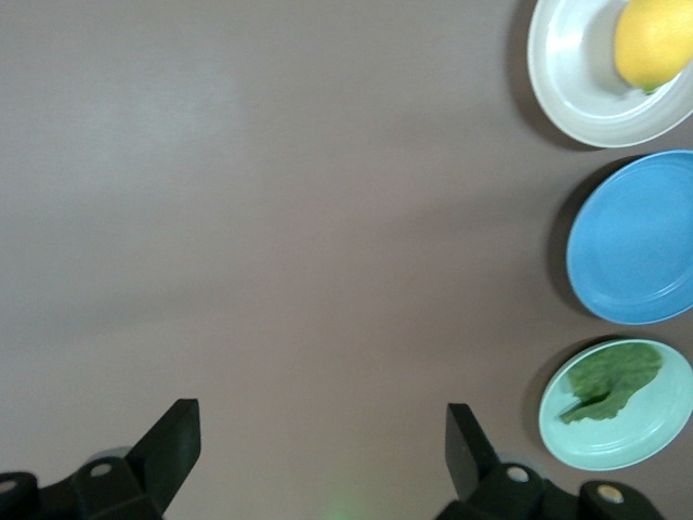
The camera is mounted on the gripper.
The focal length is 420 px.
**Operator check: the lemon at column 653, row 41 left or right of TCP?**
Right

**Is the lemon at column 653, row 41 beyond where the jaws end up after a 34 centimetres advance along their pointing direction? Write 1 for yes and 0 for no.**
0

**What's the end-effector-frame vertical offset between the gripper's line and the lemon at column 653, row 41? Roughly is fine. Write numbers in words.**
Twenty-three centimetres up

